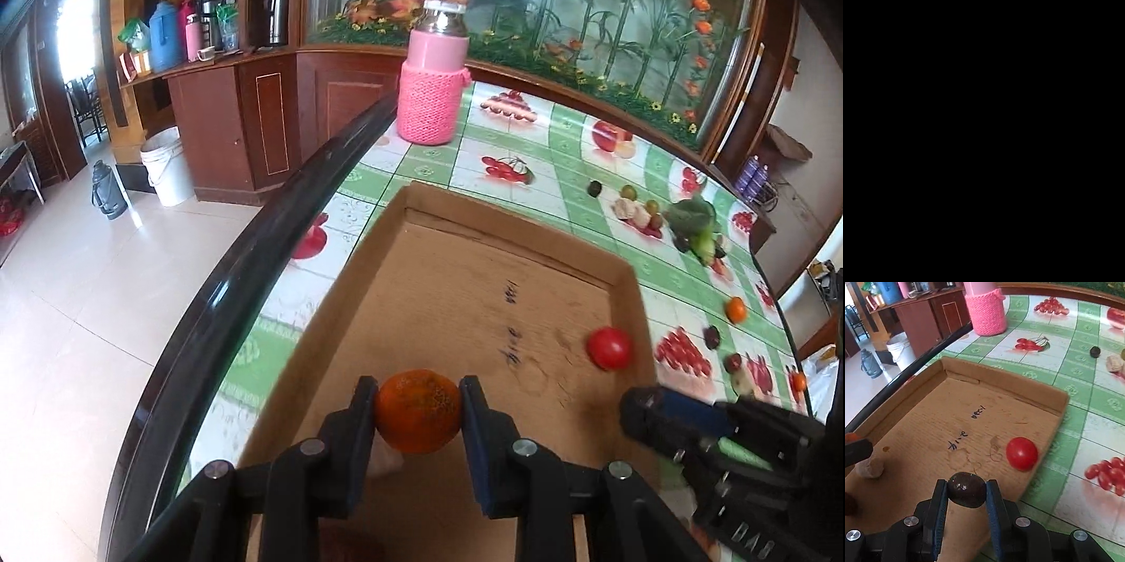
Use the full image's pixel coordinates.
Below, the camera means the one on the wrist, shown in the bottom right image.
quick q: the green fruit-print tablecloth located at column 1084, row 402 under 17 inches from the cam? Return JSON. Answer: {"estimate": true}
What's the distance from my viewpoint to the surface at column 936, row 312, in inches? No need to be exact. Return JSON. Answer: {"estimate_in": 48}
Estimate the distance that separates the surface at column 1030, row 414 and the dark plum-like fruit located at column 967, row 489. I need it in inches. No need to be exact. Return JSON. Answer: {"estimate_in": 6}
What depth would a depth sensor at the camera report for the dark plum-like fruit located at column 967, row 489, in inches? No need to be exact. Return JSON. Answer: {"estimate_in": 4}
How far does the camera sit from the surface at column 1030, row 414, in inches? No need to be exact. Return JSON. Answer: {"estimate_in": 9}
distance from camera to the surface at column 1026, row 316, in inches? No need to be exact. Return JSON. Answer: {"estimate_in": 18}
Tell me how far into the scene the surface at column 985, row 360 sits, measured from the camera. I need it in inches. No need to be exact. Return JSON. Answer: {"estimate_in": 13}
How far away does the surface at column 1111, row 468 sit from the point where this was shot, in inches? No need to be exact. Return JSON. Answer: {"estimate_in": 7}
